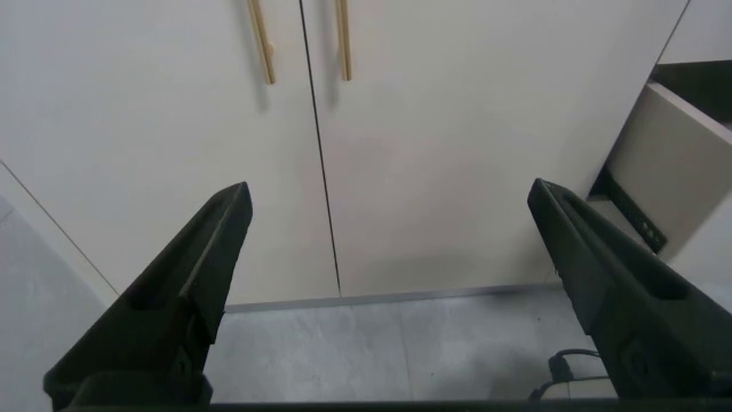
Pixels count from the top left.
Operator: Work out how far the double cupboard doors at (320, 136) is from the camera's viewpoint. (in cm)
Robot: I'd say 50.3 cm.
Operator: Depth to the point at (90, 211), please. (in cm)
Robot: That's 58.3 cm.
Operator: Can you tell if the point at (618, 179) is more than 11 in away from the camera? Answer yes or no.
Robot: yes
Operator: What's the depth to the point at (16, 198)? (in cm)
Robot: It's 53.5 cm away.
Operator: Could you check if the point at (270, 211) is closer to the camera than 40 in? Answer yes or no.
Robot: yes
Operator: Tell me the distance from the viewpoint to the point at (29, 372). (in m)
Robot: Approximately 0.531 m.
